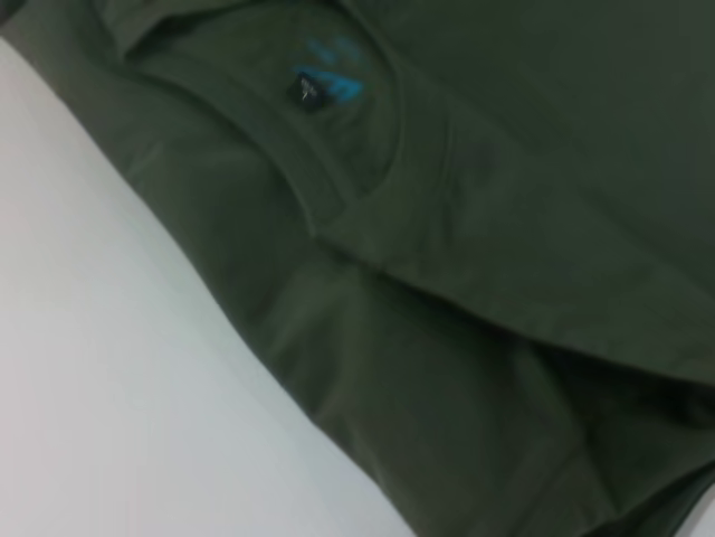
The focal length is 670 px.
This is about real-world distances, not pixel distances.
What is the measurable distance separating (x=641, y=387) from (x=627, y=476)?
0.04 metres

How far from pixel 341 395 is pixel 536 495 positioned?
3.10 inches

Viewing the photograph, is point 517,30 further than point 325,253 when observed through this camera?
Yes

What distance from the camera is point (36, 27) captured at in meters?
0.34

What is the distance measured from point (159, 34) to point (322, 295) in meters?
0.16

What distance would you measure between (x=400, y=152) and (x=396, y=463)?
0.452ft

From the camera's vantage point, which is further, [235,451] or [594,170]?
[594,170]

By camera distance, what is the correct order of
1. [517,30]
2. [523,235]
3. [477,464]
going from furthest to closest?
[517,30]
[523,235]
[477,464]

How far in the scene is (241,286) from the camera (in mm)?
278

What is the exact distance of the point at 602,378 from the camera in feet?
0.87

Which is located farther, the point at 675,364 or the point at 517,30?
the point at 517,30

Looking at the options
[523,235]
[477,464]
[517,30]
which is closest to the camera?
[477,464]

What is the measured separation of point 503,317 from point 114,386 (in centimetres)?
15.6

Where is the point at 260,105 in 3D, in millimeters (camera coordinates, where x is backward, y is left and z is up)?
(-317, 48, 77)

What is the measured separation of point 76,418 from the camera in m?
0.26

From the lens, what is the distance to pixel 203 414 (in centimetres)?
25.9

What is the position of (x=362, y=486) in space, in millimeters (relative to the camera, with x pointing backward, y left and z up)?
(-249, 0, -78)

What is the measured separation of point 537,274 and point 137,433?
0.560 ft

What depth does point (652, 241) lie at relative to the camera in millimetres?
294

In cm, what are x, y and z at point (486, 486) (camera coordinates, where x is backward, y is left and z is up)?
(-24.3, -4.4, -7.7)

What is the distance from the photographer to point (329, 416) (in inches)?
10.10

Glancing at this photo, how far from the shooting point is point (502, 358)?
0.883 feet

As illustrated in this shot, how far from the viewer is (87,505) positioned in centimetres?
24.5
